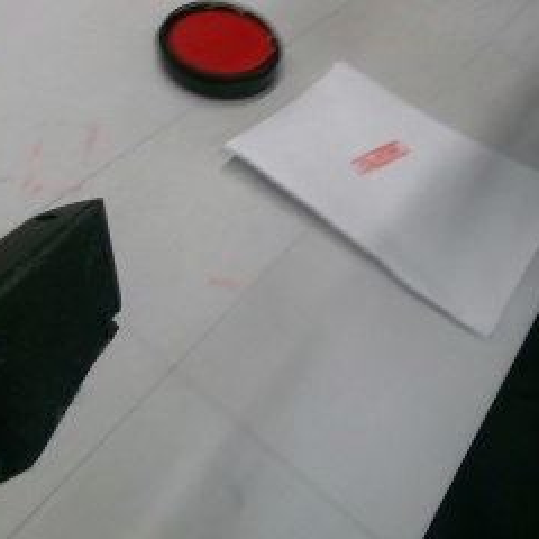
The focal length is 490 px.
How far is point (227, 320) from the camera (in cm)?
19.9
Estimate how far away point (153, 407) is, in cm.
17.7
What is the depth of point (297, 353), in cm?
19.7
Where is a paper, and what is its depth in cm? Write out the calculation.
Location: (448, 209)
Endpoints: (265, 119), (528, 263)
Apparent size = √((528 - 265)² + (263 - 119)²) = 300 px
Real size ≈ 15.2 cm
Distance = focal length × real size / apparent size = 490 × 15.2 / 300 = 24.8 cm
